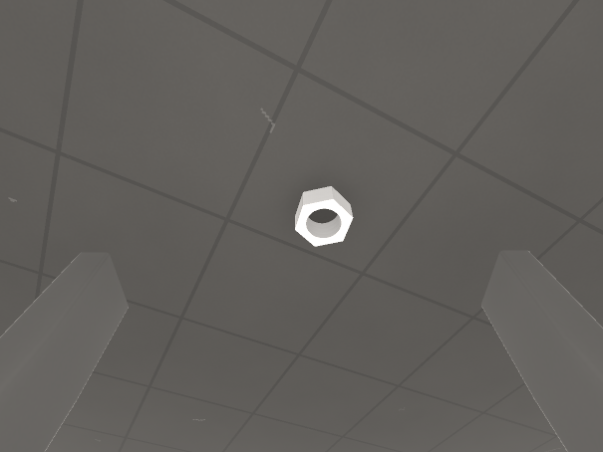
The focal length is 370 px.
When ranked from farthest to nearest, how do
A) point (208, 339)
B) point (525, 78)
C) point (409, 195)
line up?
1. point (208, 339)
2. point (409, 195)
3. point (525, 78)

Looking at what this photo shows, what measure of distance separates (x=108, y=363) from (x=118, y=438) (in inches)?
2.65

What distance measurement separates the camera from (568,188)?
0.381 feet

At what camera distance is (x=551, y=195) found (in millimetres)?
118

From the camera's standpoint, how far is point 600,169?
4.43 inches

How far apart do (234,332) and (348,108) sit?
102 millimetres

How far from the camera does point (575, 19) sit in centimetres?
9.0

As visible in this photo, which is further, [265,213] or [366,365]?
[366,365]

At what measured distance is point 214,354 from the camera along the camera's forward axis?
6.43 inches

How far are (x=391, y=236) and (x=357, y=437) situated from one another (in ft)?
0.448

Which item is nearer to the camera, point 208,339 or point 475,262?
point 475,262

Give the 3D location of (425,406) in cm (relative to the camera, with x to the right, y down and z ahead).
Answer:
(6.3, 9.2, 18.6)

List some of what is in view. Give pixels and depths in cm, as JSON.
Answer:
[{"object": "nut", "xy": [323, 229], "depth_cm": 12.1}]

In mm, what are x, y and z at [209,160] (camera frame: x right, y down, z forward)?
(-28, -20, 111)

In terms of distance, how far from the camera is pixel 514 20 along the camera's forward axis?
90mm

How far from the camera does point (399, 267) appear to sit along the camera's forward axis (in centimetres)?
13.5

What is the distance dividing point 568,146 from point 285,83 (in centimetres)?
8.6

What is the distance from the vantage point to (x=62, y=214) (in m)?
0.122
